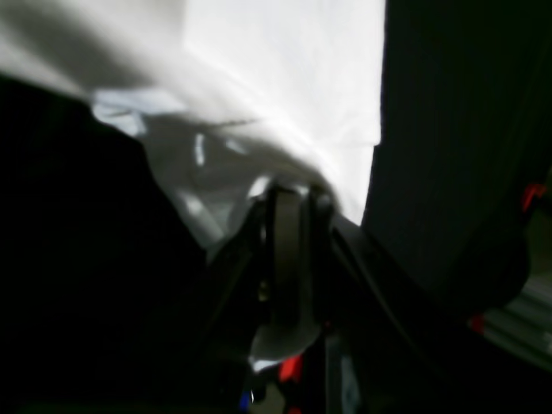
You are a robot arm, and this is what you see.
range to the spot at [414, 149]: 207 millimetres.
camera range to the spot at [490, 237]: 336 millimetres.
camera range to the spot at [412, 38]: 171 millimetres.
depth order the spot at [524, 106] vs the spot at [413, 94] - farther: The spot at [524, 106].
